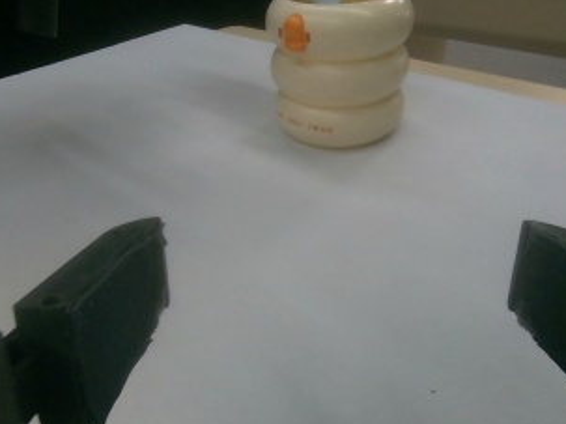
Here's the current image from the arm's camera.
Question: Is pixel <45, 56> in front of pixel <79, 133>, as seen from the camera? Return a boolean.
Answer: false

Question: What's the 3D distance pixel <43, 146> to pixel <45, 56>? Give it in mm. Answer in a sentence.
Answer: Between pixel <43, 146> and pixel <45, 56>, the distance is 421 mm.

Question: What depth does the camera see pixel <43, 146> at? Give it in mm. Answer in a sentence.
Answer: Pixel <43, 146> is at a depth of 339 mm.

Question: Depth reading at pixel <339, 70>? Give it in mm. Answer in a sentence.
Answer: By my estimate, pixel <339, 70> is 264 mm from the camera.

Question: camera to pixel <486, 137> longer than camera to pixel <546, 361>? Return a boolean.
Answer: true

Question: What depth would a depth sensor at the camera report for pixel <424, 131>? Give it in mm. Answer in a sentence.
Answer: Seen from the camera, pixel <424, 131> lies at a depth of 318 mm.

